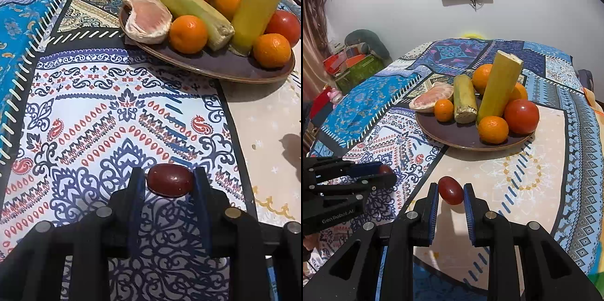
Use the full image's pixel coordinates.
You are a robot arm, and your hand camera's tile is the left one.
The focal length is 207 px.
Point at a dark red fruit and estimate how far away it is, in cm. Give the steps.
Position in the image: (170, 180)
Edges: (170, 163), (170, 198)
Apparent size = 198 - 163 = 35 px
Actual size ~ 2.1 cm
Distance = focal length * actual size / apparent size = 207 * 2.1 / 35 = 12.4 cm
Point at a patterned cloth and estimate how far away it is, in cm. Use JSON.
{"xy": [109, 119], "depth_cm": 14.5}
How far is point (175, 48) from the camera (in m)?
0.17
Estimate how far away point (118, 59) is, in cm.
17.3
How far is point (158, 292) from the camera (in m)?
0.09
